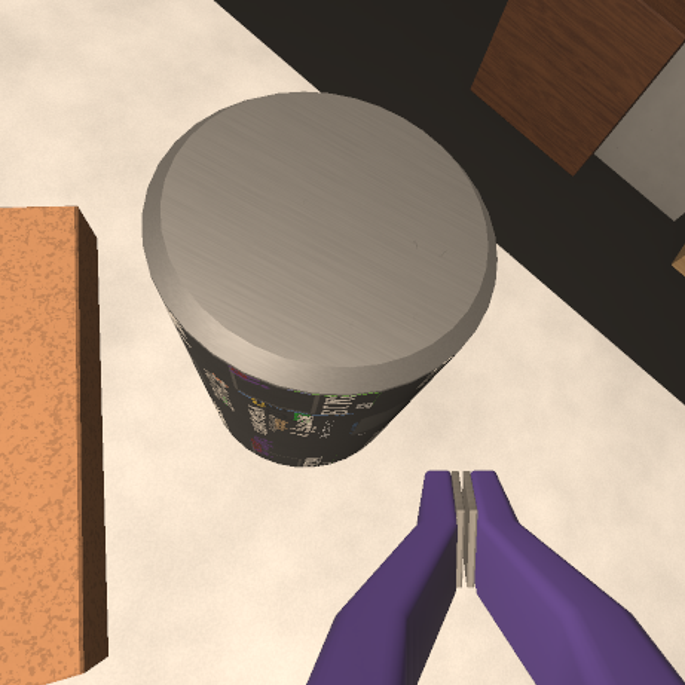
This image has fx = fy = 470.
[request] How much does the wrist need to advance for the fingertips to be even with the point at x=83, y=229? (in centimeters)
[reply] 8.6 cm along the approach axis.
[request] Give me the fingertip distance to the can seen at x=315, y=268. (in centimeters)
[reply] Around 6.5 cm, I'd say.
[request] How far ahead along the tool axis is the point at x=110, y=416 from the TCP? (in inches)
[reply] 2.3 in ahead.
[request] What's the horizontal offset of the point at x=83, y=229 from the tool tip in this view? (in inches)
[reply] Roughly 5.3 in left.
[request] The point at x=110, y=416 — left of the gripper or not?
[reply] yes
